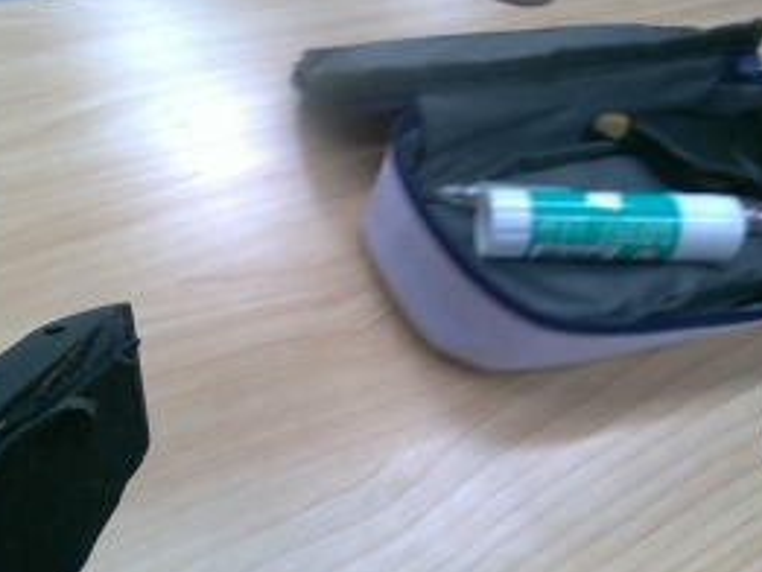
Q: Give me the depth of the pencil case seen at column 532, row 328.
A: 18.7 centimetres
Q: open gripper how much for the tube seen at column 611, row 226?
A: 2.4 centimetres
Q: How much is the distance from the pencil case seen at column 532, row 328 to the tube seen at column 611, row 226?
A: 6.6 centimetres
Q: wondering how long the tube seen at column 611, row 226 is
A: 10.0 centimetres
